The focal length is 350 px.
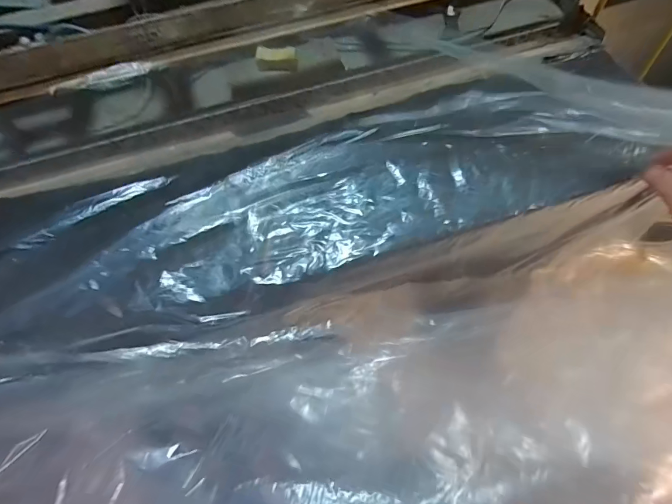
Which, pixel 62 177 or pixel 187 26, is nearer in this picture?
pixel 187 26

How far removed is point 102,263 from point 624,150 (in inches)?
21.80

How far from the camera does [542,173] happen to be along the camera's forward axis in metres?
0.379

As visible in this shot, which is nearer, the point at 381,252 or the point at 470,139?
the point at 381,252

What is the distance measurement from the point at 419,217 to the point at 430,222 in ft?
0.038

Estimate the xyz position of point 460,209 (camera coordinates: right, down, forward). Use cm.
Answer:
(13.0, -4.5, 36.9)

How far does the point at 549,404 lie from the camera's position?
0.373 metres

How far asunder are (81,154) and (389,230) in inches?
14.27

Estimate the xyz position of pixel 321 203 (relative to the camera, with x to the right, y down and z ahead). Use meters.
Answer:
(-0.016, -0.052, 0.373)

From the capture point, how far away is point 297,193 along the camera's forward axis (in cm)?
37.5

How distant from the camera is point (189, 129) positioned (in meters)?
0.420

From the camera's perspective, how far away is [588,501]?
0.304 meters

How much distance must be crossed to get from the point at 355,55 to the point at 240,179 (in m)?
0.252

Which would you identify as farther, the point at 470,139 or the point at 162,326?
the point at 470,139

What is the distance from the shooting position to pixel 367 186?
0.374m

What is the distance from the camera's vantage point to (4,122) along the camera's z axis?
0.415 meters

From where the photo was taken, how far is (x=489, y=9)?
51.4 cm

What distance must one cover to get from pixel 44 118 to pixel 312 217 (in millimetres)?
381

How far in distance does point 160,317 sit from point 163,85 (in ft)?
1.050

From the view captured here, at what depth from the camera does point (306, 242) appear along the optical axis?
36.0 centimetres

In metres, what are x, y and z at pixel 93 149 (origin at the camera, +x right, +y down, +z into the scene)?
(-0.280, -0.118, 0.405)
